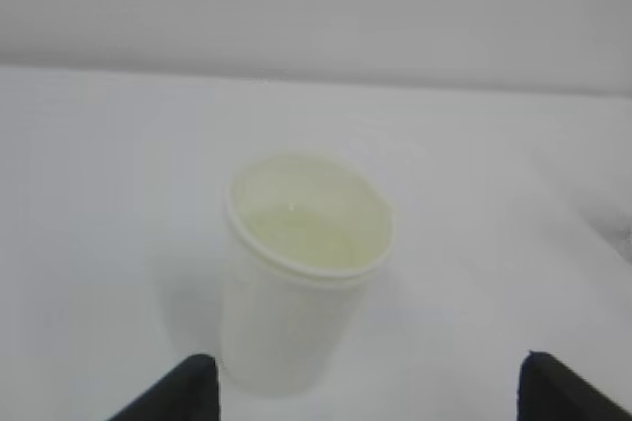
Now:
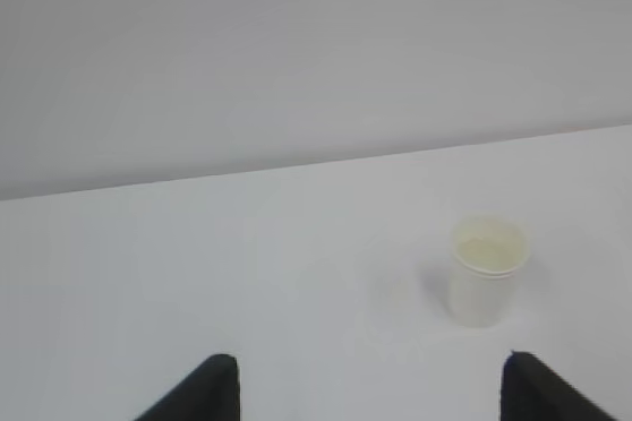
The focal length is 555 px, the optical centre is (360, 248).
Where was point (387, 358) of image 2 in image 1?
out of view
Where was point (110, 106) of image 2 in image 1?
out of view
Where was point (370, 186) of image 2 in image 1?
[73, 123]
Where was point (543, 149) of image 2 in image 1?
[361, 114]
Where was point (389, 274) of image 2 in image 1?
[85, 285]
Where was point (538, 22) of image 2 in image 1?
out of view
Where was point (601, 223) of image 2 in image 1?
[453, 216]
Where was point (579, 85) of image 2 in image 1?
[407, 35]
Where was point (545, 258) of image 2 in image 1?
[383, 263]
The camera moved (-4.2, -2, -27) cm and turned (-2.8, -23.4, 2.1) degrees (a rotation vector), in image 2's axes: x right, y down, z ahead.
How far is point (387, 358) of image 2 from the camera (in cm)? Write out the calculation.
In image 1: out of view, so can't triangulate
Depth ≈ 48.8 cm
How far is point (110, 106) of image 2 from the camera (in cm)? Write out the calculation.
In image 1: out of view, so can't triangulate
Depth ≈ 64.4 cm
